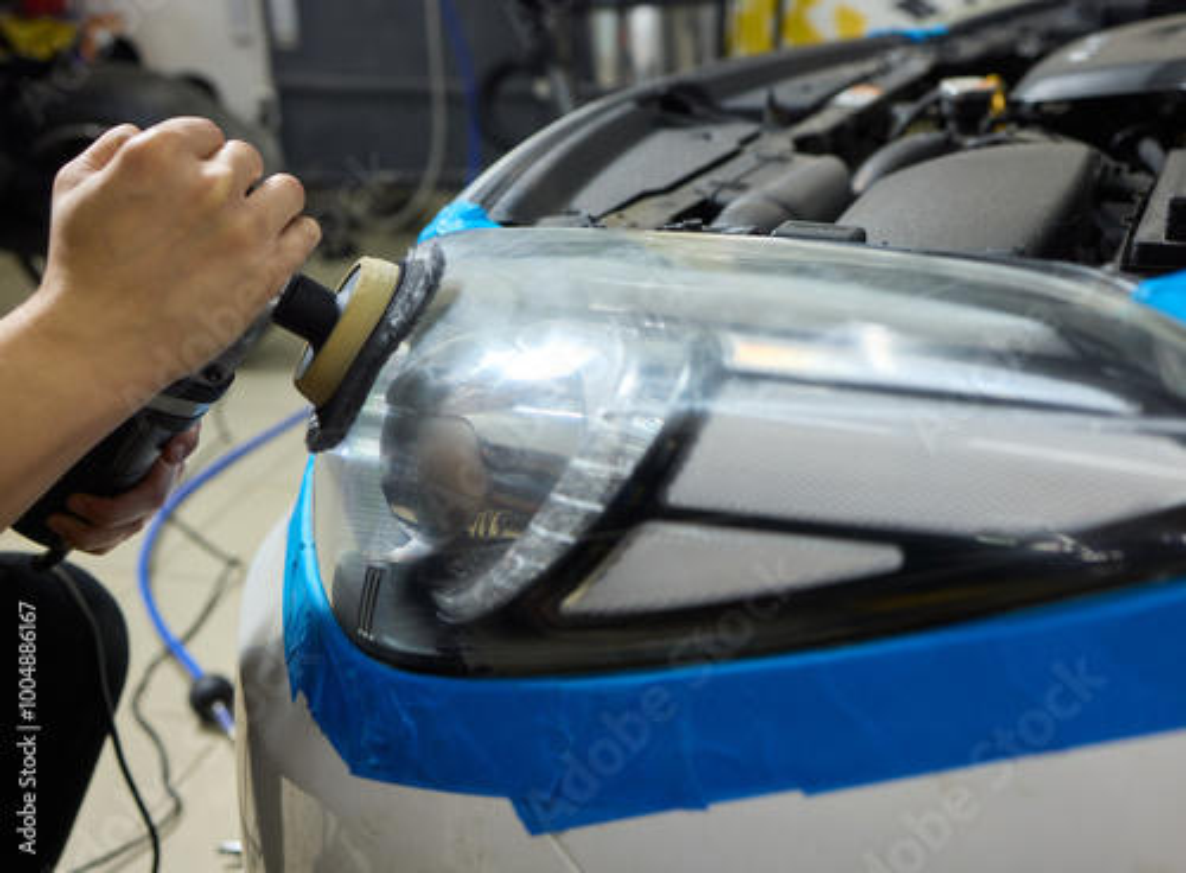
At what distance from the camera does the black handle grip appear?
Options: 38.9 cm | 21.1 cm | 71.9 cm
71.9 cm
